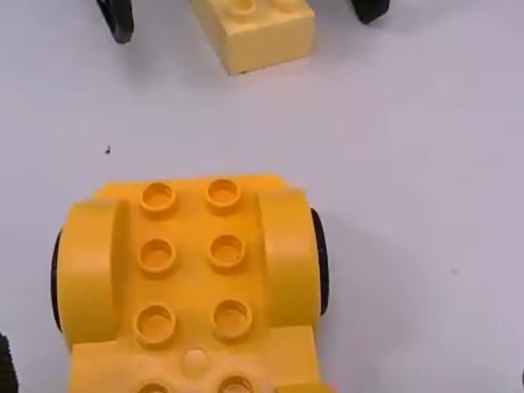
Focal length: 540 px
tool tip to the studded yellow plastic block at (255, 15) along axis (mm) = 116
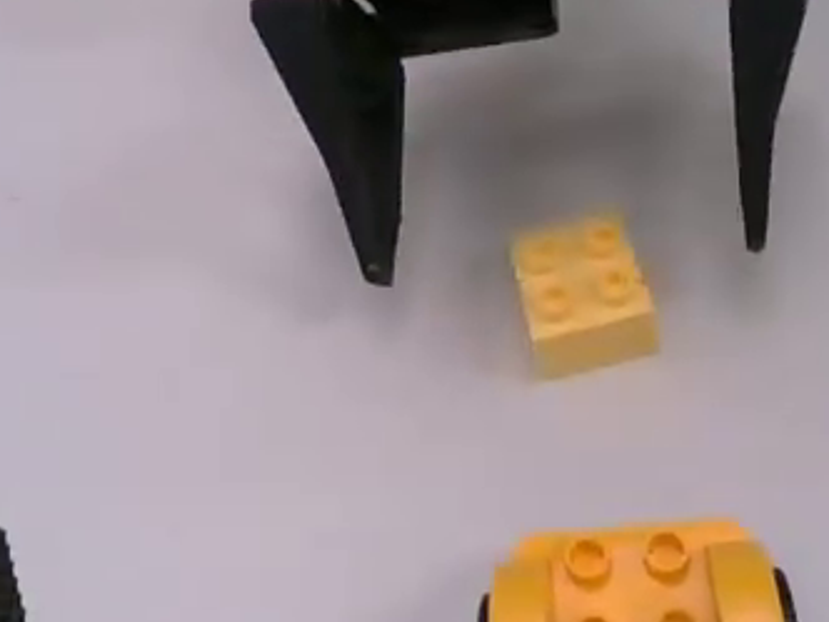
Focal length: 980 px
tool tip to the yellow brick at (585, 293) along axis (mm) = 147
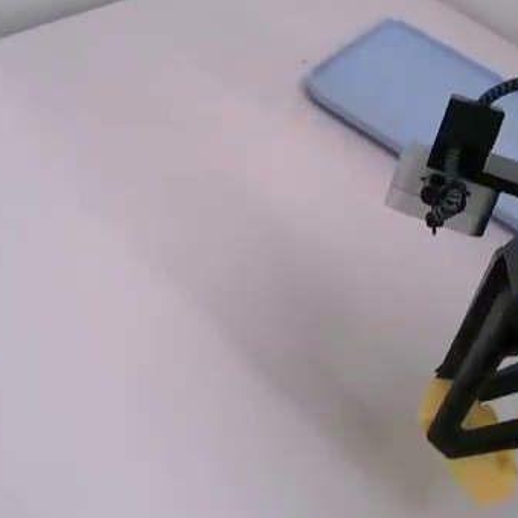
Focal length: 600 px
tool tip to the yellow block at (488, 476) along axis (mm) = 107
